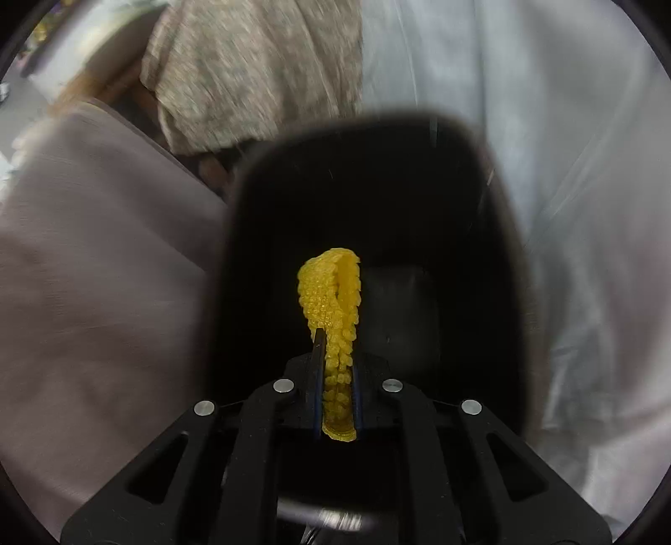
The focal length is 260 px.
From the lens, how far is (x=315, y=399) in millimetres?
74

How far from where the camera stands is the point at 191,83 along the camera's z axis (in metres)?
0.42

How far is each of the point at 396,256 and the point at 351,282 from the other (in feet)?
0.82

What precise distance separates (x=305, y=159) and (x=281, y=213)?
2.41 inches

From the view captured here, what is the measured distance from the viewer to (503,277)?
128 mm

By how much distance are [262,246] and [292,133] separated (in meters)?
0.11

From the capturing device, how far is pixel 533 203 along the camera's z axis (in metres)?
0.13

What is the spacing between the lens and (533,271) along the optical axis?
0.482 ft

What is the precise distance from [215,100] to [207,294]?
58.2 centimetres

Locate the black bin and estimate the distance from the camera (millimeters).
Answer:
[378, 235], 310 millimeters

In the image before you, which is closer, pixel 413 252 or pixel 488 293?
pixel 488 293

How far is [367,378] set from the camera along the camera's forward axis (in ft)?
0.28

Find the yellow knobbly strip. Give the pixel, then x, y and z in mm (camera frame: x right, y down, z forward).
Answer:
(334, 302), at (-1, 15, 116)

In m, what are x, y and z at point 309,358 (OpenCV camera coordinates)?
(-0.010, 0.035, 0.096)

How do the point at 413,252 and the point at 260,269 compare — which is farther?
the point at 413,252

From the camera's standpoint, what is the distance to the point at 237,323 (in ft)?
0.65

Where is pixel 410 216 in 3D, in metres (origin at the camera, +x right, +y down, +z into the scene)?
(0.078, -0.057, 0.262)

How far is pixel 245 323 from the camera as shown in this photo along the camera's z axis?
0.21 m

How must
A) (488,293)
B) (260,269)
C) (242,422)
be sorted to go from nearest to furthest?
(242,422)
(488,293)
(260,269)
